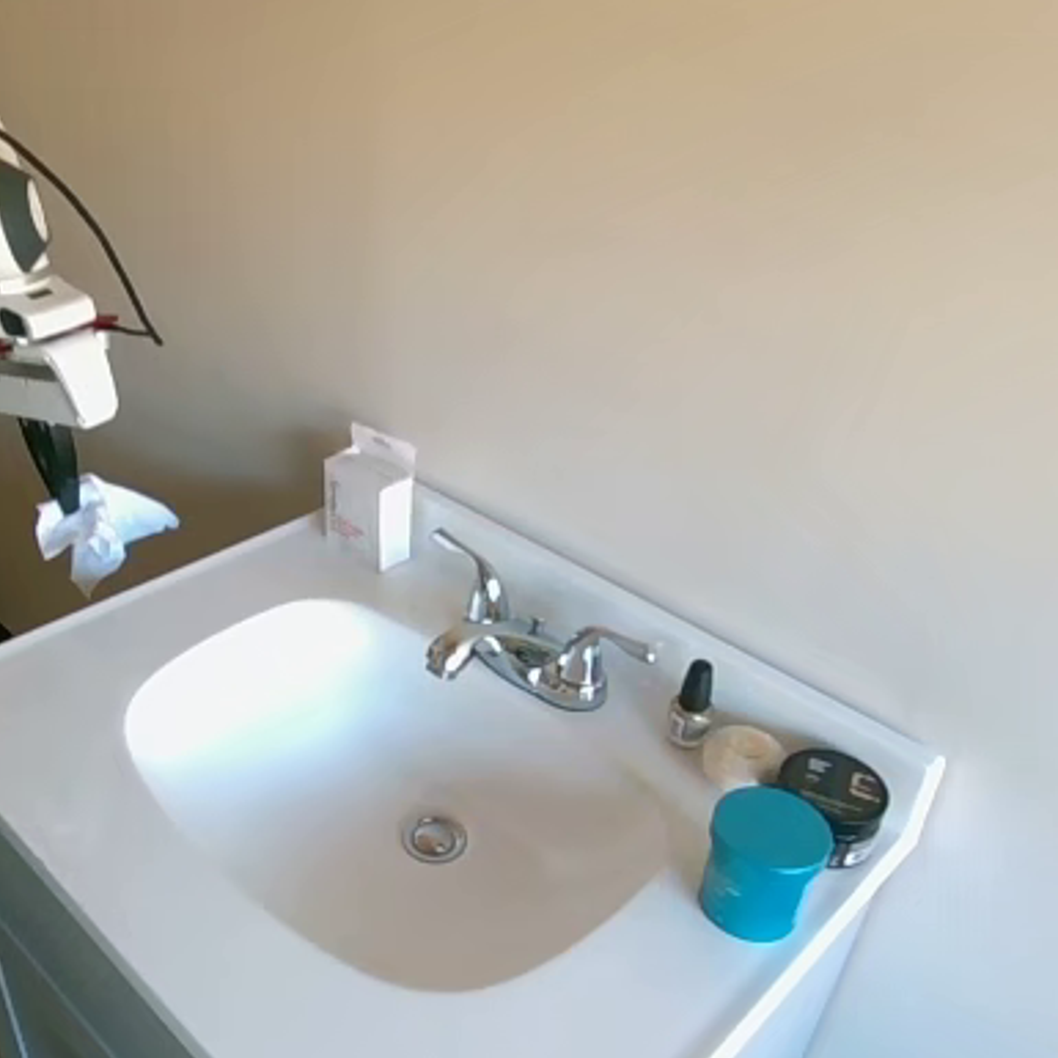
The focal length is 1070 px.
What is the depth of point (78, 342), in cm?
87.8
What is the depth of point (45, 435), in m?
0.958
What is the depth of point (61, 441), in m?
0.967
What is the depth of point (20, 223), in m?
0.783
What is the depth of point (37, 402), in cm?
92.7
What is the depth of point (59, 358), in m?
0.865
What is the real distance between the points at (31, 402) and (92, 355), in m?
0.087
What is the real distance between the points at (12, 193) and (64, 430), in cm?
23.7
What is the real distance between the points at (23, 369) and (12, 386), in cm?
2.8
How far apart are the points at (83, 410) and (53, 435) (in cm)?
8.7
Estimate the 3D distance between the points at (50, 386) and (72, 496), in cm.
13.0
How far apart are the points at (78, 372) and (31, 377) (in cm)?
6.4
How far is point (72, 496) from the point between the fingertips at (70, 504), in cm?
1.2
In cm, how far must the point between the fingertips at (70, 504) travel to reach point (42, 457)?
5.3
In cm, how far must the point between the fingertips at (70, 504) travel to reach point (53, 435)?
7.7
